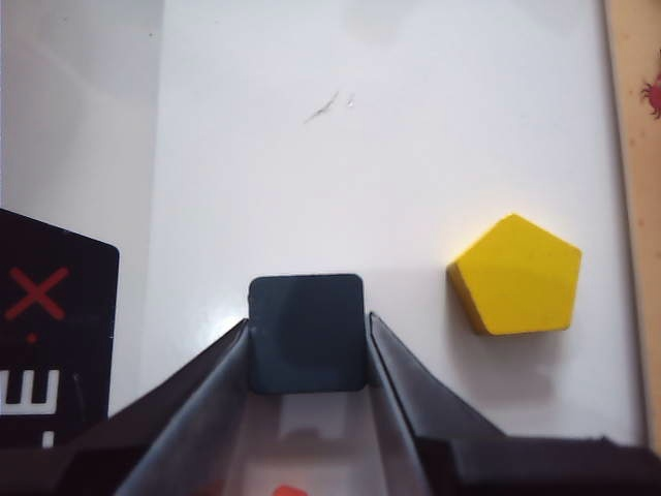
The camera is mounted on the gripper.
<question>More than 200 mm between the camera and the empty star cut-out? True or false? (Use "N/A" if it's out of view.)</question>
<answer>N/A</answer>
